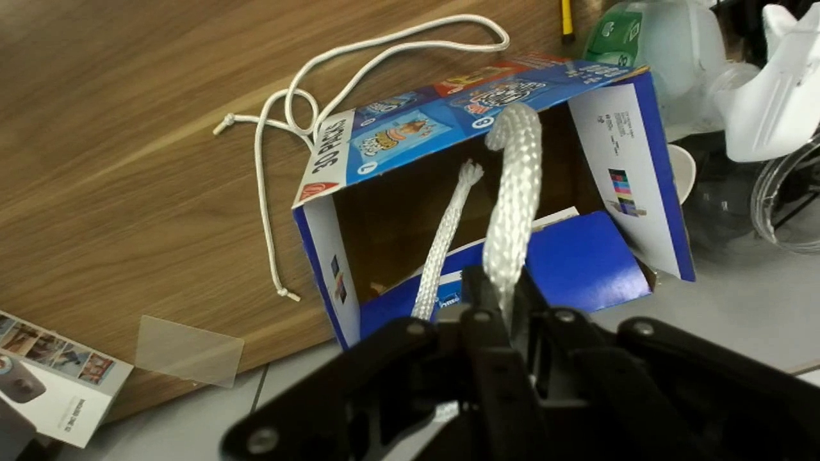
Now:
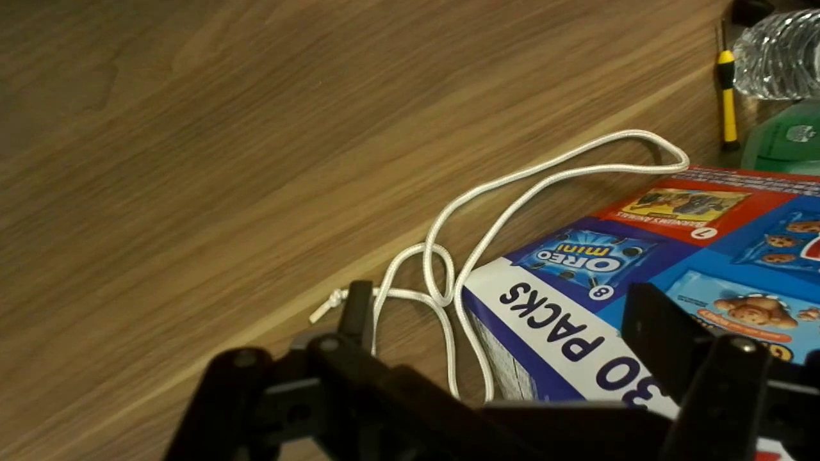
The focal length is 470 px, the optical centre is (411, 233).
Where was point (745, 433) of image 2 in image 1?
on the gripper
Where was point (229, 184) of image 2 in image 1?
[154, 26]
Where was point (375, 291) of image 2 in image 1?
[256, 118]
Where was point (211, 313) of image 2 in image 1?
[148, 116]
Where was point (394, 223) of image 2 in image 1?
[272, 70]
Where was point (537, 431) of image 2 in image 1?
on the gripper
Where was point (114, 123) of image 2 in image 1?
out of view
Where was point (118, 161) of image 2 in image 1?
out of view
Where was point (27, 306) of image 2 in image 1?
[38, 92]
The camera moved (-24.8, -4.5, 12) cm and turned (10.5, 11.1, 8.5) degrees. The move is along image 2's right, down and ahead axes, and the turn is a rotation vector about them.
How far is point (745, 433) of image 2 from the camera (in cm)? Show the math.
Same point in image 1: it moves with the camera, so can't triangulate
Estimated depth ≈ 8.0 cm
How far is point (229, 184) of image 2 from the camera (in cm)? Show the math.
Same point in image 1: (154, 26)
Lens distortion: small
Without the rotation = (154, 26) rotated by (-10.5, -11.1, -8.5) degrees = (15, 150)
Parallax in x = 15 - 229 = -214 px
Pixels from centre = 15 - 411 = -396 px
Depth = (focal length × move right - pixels from centre × move ahead) / parallax = (470 × (-24.8) - (-396) × 12) / (-214) = (-11656 - (-4752)) / (-214) = -6904 / (-214) = 32.3 cm
